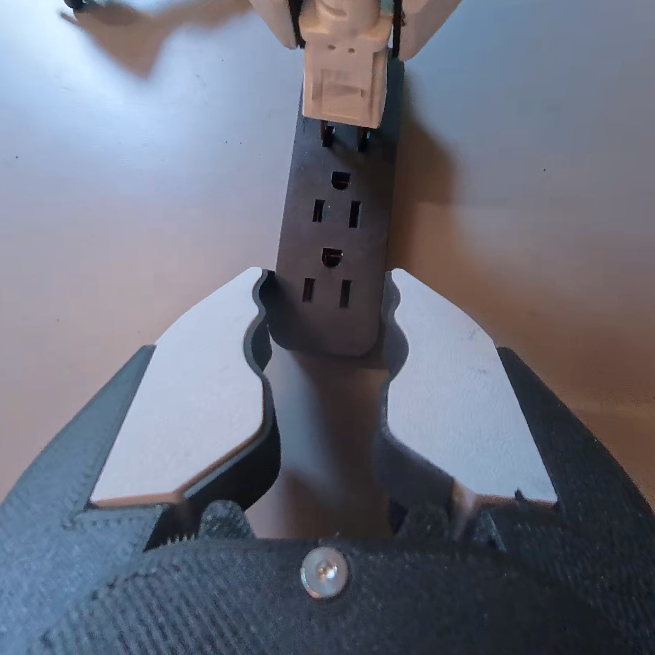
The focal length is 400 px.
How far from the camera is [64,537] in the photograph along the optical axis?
59 millimetres

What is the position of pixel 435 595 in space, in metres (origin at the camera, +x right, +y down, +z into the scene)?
(0.013, 0.032, 0.050)

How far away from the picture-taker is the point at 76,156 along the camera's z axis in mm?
168

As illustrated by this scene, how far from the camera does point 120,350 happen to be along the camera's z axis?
16.0 cm

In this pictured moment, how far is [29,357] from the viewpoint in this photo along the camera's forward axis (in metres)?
0.160

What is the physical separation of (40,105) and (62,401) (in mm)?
131

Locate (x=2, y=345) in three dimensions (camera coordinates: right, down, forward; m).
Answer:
(-0.131, 0.006, 0.161)

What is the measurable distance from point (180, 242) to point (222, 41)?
3.79 inches

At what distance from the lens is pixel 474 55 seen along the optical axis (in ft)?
0.548

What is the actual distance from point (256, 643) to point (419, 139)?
0.172 metres

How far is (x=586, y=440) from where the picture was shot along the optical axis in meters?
0.073

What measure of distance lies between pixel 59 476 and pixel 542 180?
0.185m

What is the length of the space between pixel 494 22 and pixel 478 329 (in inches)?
6.22

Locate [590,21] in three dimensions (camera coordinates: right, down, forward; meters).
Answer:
(0.117, -0.136, 0.167)

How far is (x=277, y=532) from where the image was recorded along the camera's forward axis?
0.497ft

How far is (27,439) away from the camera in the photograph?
0.157m

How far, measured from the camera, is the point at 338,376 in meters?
0.156
